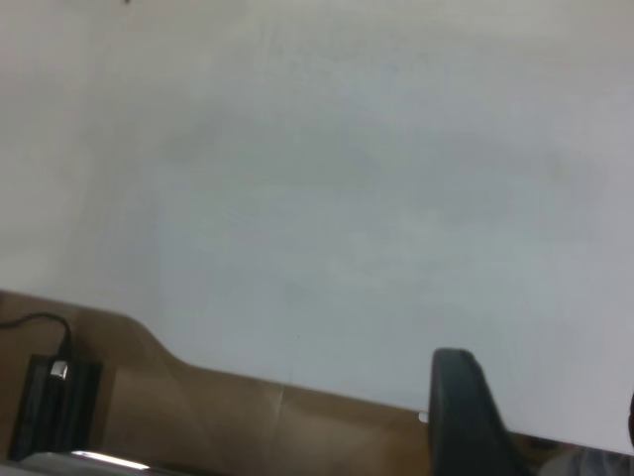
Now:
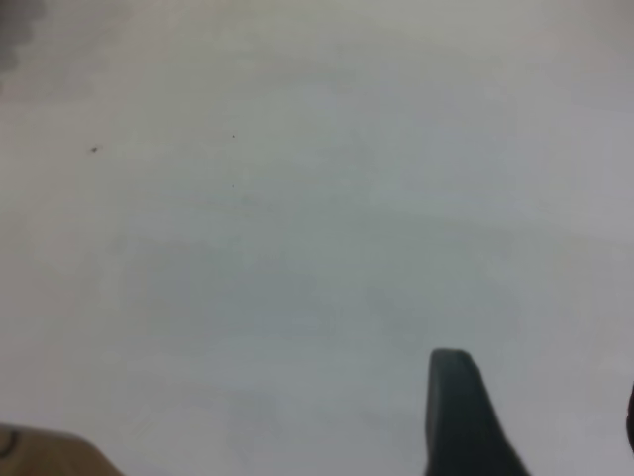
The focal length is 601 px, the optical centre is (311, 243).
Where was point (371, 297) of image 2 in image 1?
[432, 183]
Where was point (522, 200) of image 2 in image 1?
[618, 71]
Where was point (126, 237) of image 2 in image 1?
[166, 108]
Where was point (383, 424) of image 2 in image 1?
[436, 320]
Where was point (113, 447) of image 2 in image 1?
[163, 329]
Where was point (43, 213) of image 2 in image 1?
[77, 78]
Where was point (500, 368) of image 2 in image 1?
[569, 266]
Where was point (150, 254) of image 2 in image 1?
[192, 128]
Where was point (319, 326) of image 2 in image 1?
[372, 214]
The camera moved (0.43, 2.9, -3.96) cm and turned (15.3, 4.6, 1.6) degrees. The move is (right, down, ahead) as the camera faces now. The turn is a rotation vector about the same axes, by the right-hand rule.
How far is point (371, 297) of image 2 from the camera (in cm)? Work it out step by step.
Match in image 1: (432, 183)
Lens distortion: small
Corrected for the turn = (432, 183) rotated by (-15.3, -4.6, -1.6) degrees = (384, 342)
Shift in y = 342 - 297 = 45 px
Pixels from centre = 342 - 243 = 99 px
Depth = (focal length · move down - pixels from centre · move ahead) / shift = (601 · 2.9 - 99 · (-3.96)) / 45 = (1742.9 - (-392.04)) / 45 = 2134.94 / 45 = 47.4 cm
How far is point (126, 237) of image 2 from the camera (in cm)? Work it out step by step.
Match in image 1: (166, 108)
Lens distortion: small
Corrected for the turn = (166, 108) rotated by (-15.3, -4.6, -1.6) degrees = (116, 274)
Shift in y = 274 - 237 = 37 px
Pixels from centre = 274 - 243 = 31 px
Depth = (focal length · move down - pixels from centre · move ahead) / shift = (601 · 2.9 - 31 · (-3.96)) / 37 = (1742.9 - (-122.76)) / 37 = 1865.66 / 37 = 50.4 cm
